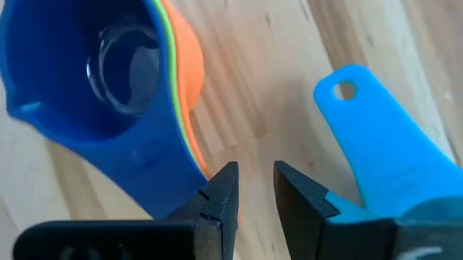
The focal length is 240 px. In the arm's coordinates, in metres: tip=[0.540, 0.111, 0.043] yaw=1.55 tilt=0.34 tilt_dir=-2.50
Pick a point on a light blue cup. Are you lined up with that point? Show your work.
Light blue cup: pixel (383, 159)
Where the gripper would land: (266, 154)
Offset right in the image ≈ 0.057 m
Offset up in the image ≈ 0.005 m, ignoring height (the point only appears below the landing spot because of the viewpoint)
Image right, in the arm's axes = (cos(yaw), sin(yaw)) = (cos(1.55), sin(1.55)) = (0.021, 1.000)
Image up, in the arm's axes = (-sin(yaw), cos(yaw)) = (-1.000, 0.021)
Move = offset right × image right + offset up × image up = 0.057 × (0.021, 1.000) + 0.005 × (-1.000, 0.021) = (-0.004, 0.057) m
New position = tip + move = (0.540, 0.111) + (-0.004, 0.057) = (0.536, 0.168) m
Distance to move = √((-0.004)² + 0.057²) = 0.057 m
Lined up (within 0.02 m)? 0.057 ≥ 0.02, so no
